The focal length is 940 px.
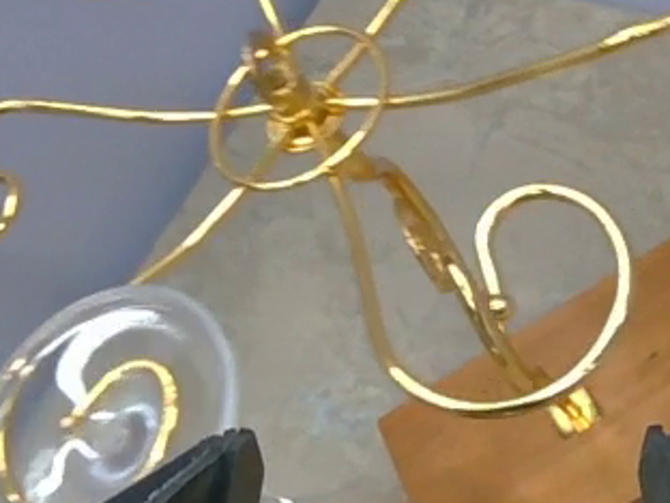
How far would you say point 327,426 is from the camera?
0.602 m

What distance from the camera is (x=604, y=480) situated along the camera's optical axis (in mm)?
476

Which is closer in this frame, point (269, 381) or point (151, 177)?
point (269, 381)

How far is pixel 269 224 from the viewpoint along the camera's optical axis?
70.6 centimetres

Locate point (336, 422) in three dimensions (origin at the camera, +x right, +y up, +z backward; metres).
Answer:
(0.003, -0.108, -0.599)

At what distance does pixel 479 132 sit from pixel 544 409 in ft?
0.722

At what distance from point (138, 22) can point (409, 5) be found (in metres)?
0.206

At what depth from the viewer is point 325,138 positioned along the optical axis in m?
0.272

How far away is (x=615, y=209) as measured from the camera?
1.858ft

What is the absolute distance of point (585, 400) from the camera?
0.493 meters

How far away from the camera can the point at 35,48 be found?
668 mm

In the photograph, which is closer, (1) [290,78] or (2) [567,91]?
(1) [290,78]

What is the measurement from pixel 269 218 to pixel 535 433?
285 millimetres

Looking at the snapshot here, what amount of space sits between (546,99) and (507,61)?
5.0cm

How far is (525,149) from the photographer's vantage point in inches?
24.48

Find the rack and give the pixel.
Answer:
[299, 104]

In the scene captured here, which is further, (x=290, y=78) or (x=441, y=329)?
(x=441, y=329)

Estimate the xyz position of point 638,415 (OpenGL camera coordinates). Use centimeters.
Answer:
(16.3, -8.8, -48.2)
